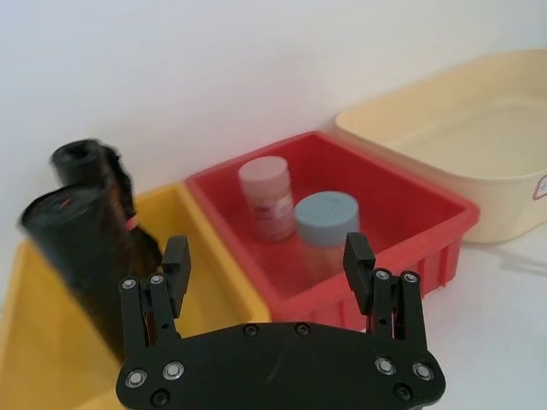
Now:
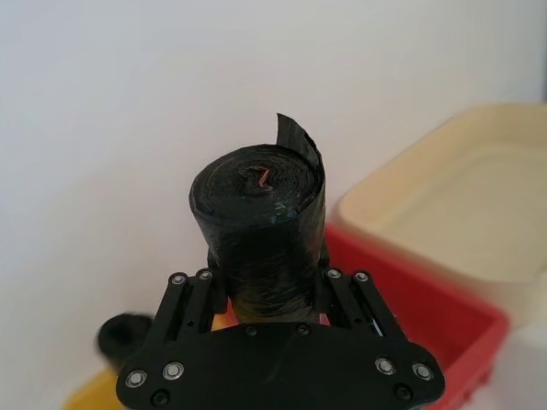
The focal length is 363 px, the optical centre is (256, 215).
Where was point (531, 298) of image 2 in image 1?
[511, 209]
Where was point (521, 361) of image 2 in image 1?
[487, 272]
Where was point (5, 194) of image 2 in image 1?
out of view
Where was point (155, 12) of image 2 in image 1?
out of view
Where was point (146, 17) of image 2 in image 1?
out of view
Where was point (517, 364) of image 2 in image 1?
[481, 274]
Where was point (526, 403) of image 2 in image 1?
[480, 304]
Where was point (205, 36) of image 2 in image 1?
out of view
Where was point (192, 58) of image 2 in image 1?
out of view
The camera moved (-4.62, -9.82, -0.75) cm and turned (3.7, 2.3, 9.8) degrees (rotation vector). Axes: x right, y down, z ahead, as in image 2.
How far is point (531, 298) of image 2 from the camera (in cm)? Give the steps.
In image 1: (511, 209)
Lens distortion: small
Corrected for the turn = (511, 209) rotated by (-3.7, -2.3, -9.8) degrees = (487, 191)
Shift in y = 191 − 298 = -107 px
Pixels from centre = 191 − 215 = -24 px
Depth = (focal length × move down − pixels from centre × move ahead) / shift = (363 × (-9.82) − (-24) × (-0.75)) / (-107) = (-3564.66 − 18) / (-107) = -3582.66 / (-107) = 33.5 cm
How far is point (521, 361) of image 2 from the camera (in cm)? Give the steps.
In image 1: (487, 272)
Lens distortion: small
Corrected for the turn = (487, 272) rotated by (-3.7, -2.3, -9.8) degrees = (477, 256)
Shift in y = 256 − 361 = -105 px
Pixels from centre = 256 − 215 = 41 px
Depth = (focal length × move down − pixels from centre × move ahead) / shift = (363 × (-9.82) − 41 × (-0.75)) / (-105) = (-3564.66 − (-30.75)) / (-105) = -3533.91 / (-105) = 33.7 cm
